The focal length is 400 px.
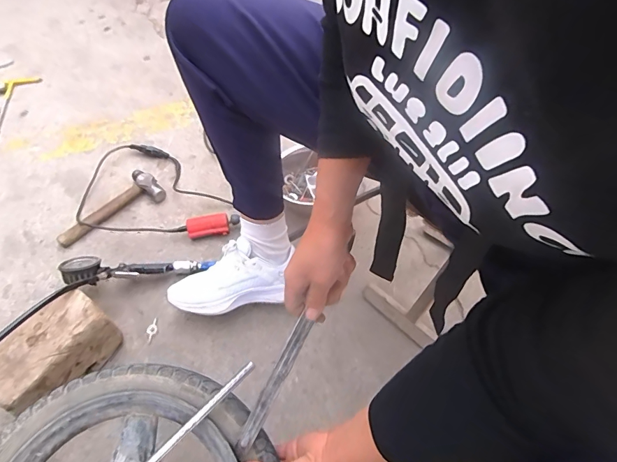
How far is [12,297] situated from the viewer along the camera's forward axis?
74.8 centimetres

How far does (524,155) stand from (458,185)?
0.050 m

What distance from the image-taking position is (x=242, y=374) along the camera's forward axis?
47.2 centimetres

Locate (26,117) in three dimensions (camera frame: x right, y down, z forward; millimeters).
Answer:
(-826, -331, 1113)

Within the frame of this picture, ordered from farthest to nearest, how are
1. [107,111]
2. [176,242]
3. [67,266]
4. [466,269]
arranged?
[107,111] > [176,242] > [67,266] > [466,269]

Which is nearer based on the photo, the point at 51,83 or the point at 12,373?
the point at 12,373

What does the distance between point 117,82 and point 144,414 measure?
3.646 feet

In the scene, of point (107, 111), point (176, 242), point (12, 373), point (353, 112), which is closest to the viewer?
point (353, 112)

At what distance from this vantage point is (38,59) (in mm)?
1306

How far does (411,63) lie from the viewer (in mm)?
208

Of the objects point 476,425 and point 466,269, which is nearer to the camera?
point 476,425

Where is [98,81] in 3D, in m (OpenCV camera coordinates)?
(-0.670, -0.476, 1.223)

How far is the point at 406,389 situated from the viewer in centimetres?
36.3

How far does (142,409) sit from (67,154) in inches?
32.58

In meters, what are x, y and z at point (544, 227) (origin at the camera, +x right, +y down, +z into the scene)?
(0.102, -0.001, 0.176)

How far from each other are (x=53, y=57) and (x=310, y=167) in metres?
1.082

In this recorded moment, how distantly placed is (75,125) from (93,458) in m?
0.868

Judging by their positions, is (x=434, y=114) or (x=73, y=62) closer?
(x=434, y=114)

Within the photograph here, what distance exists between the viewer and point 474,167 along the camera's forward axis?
20.3 cm

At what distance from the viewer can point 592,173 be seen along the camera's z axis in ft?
0.503

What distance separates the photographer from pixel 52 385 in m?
0.589

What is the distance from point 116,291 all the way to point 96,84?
78.7 cm

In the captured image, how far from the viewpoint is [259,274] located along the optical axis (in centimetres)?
69.7
